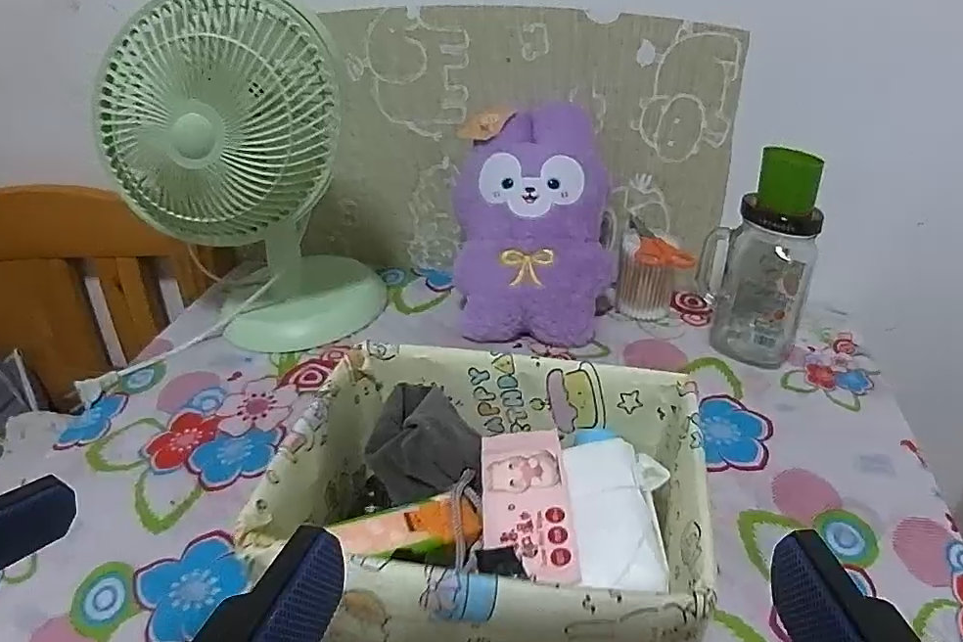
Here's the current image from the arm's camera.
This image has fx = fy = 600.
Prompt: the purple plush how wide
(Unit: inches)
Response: It measures about 5 in.

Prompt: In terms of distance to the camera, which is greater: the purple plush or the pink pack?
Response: The purple plush lies farther out.

